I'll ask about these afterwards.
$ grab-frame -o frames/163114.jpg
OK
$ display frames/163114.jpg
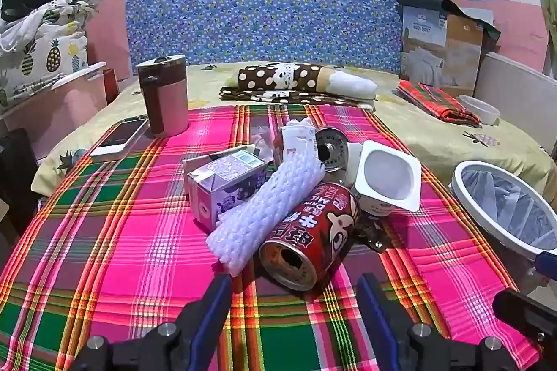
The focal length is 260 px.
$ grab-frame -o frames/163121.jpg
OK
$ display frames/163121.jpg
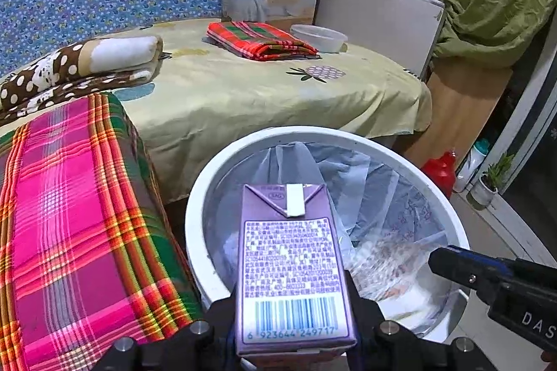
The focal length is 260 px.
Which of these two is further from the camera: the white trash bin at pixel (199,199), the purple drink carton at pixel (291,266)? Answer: The white trash bin.
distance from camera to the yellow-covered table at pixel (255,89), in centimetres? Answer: Approx. 50.5 centimeters.
